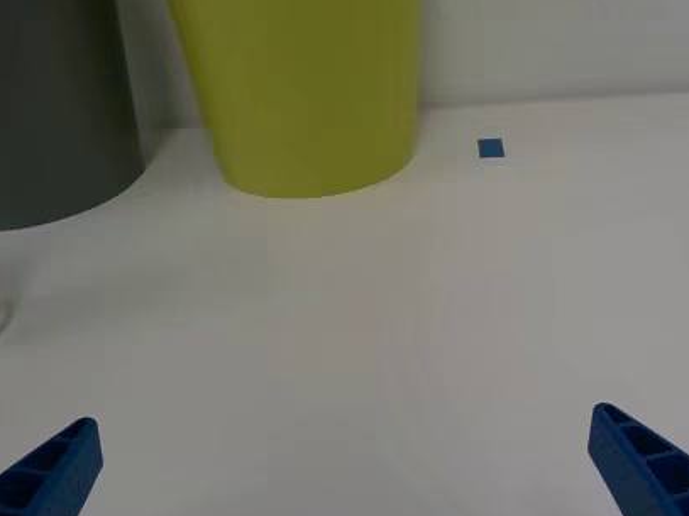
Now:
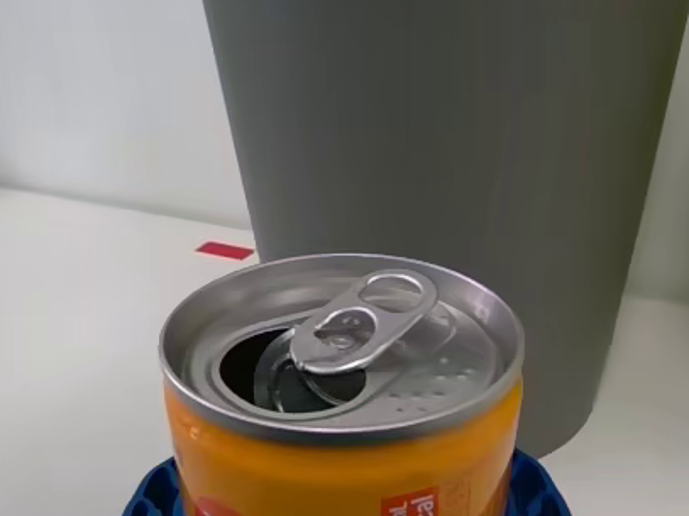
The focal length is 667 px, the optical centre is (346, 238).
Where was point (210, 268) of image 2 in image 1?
out of view
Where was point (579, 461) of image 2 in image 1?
[119, 202]
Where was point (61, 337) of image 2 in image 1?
out of view
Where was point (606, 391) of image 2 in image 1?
[147, 173]
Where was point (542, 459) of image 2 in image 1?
[98, 207]
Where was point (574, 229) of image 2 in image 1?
[55, 63]
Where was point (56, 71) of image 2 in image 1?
out of view
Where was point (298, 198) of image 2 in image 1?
out of view
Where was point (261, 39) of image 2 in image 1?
out of view
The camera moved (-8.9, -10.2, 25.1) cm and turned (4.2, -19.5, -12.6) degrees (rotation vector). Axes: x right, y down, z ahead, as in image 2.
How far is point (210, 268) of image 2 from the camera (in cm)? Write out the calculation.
Same point in image 1: out of view, so can't triangulate
Depth ≈ 47.5 cm
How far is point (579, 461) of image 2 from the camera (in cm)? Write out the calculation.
Same point in image 1: (119, 202)
Lens distortion: small
With the camera's turn undone = (119, 202) rotated by (-4.2, 19.5, 12.6) degrees = (360, 230)
Parallax in y = 230 - 461 = -231 px
Pixels from centre = 230 - 238 = -8 px
Depth = (focal length * move down - pixels from centre * move ahead) / parallax = (667 * (-10.2) - (-8) * 25.1) / (-231) = (-6803.4 - (-200.8)) / (-231) = -6602.6 / (-231) = 28.6 cm
